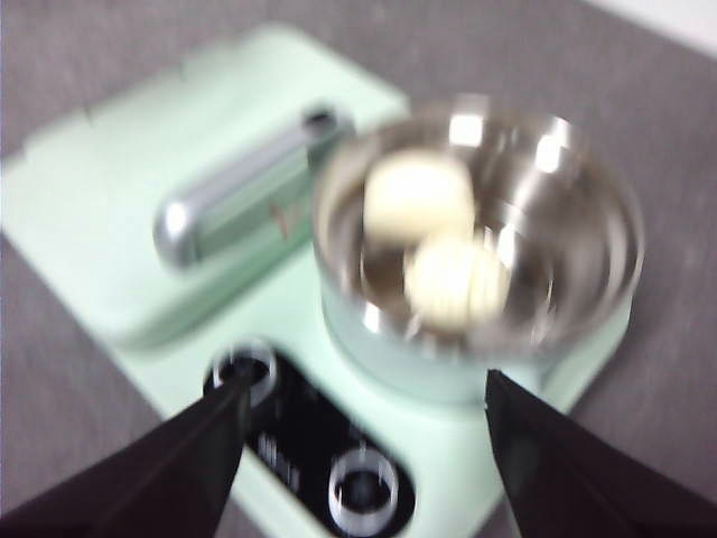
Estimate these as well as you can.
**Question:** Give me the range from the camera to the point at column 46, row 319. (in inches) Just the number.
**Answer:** 14.0

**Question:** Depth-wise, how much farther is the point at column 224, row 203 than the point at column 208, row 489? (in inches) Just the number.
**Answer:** 6.5

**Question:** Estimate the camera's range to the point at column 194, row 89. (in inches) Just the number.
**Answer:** 14.1

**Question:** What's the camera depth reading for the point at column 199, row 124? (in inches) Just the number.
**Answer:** 13.3

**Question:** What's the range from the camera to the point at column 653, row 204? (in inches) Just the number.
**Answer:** 16.7

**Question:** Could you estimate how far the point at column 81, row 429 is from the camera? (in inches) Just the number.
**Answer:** 12.5

